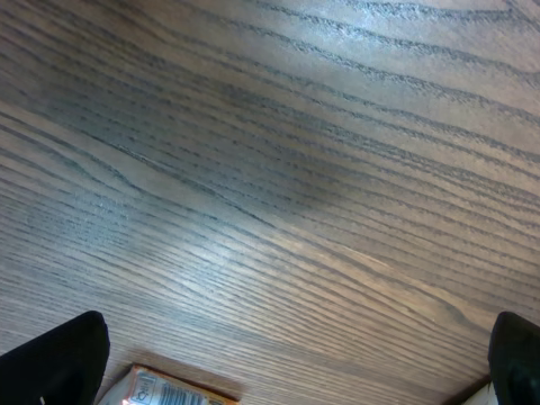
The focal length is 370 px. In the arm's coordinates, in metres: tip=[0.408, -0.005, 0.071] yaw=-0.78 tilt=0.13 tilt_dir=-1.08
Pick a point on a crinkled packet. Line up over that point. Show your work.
Crinkled packet: at (146, 387)
Spot straight below the gripper: (269, 196)
Error right in the image ≈ -0.073 m
Error up in the image ≈ -0.116 m
Image right, in the arm's axes = (cos(yaw), sin(yaw)) = (cos(-0.78), sin(-0.78)) = (0.711, -0.703)
Image up, in the arm's axes = (-sin(yaw), cos(yaw)) = (0.703, 0.711)
Move = error right · image right + error up · image up = -0.073 · (0.711, -0.703) + (-0.116) · (0.703, 0.711) = (-0.133, -0.031) m
New position = tip + move = (0.408, -0.005) + (-0.133, -0.031) = (0.275, -0.036) m
Distance to move = √((-0.133)² + (-0.031)²) = 0.137 m
Lined up before the move (within 0.02 m)? 0.137 ≥ 0.02, so no
